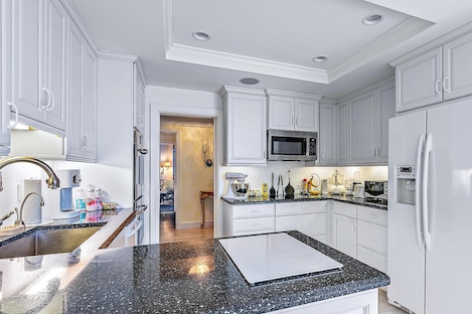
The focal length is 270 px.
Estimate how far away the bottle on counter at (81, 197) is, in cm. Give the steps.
Opposite edges: (80, 187), (80, 210)
Real size ≈ 19.6 cm
Size in pixels = 210 − 187 = 23 px
Depth = focal length × real size ÷ size in pixels = 270 × 19.6 ÷ 23 = 230.1 cm
